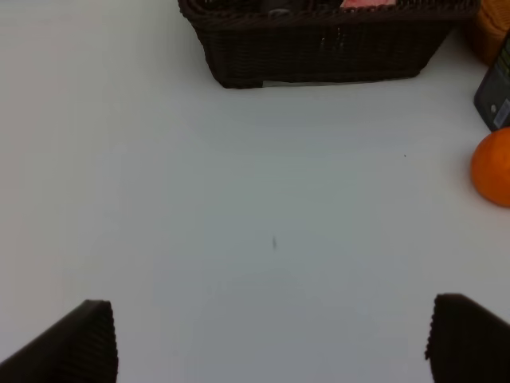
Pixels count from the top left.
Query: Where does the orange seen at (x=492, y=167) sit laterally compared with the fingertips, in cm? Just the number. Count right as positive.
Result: 21
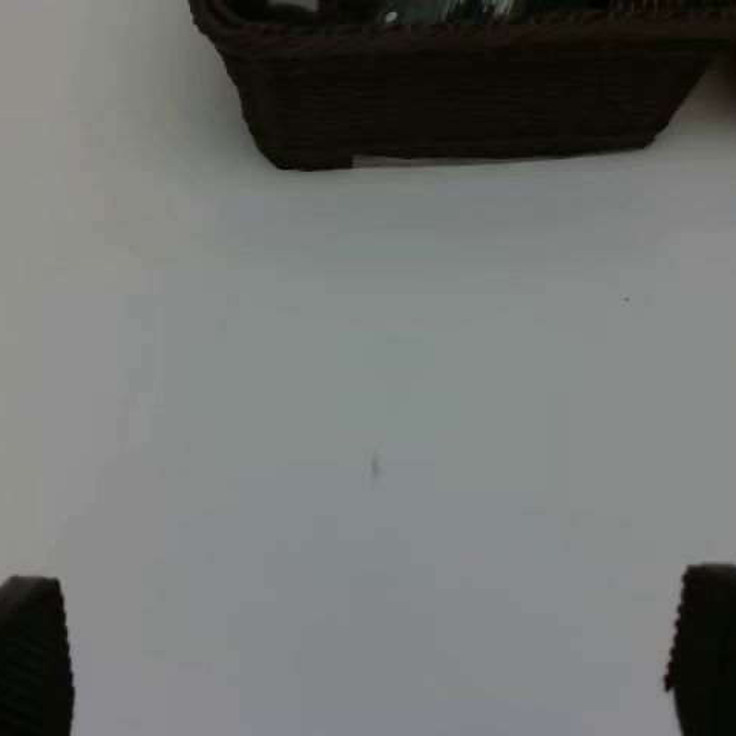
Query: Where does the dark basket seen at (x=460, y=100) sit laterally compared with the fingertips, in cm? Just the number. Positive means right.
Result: 6
